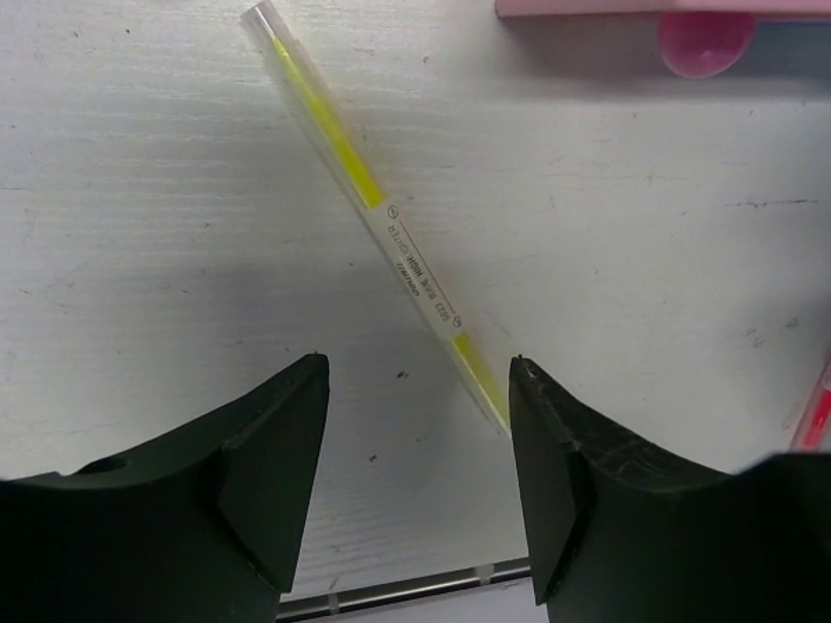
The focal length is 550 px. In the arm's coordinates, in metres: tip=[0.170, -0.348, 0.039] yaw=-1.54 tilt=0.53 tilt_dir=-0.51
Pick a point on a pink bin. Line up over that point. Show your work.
Pink bin: pixel (711, 7)
Going straight down, the gripper lands at: (395, 326)
Error right in the picture: about 0.031 m
Error up in the picture: about 0.084 m
Picture right, in the arm's axes = (cos(yaw), sin(yaw)) = (cos(-1.54), sin(-1.54)) = (0.031, -1.000)
Picture up, in the arm's axes = (-sin(yaw), cos(yaw)) = (1.000, 0.031)
Move = error right * picture right + error up * picture up = 0.031 * (0.031, -1.000) + 0.084 * (1.000, 0.031) = (0.085, -0.028) m
Goal = tip + move = (0.170, -0.348) + (0.085, -0.028) = (0.255, -0.376) m
Distance to move = sqrt(0.085^2 + (-0.028)^2) = 0.089 m
Lined up before moving (within 0.02 m)? 0.089 >= 0.02, so no
